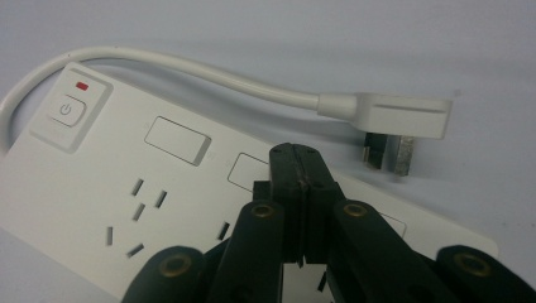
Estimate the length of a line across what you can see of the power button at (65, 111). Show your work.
True size ≈ 1.3 cm
Opposite edges: (60, 122), (72, 99)
Apparent size = √((72 - 60)² + (122 - 99)²) = 26 px
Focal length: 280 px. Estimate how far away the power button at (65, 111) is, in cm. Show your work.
Depth = focal length × true size / apparent size = 280 × 1.3 / 26 = 14.0 cm
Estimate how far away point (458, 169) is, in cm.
13.1
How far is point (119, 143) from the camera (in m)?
0.128
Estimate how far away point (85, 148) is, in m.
0.129
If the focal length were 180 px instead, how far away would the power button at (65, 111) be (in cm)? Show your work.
Depth = focal length × true size / apparent size = 180 × 1.3 / 26 = 9.0 cm
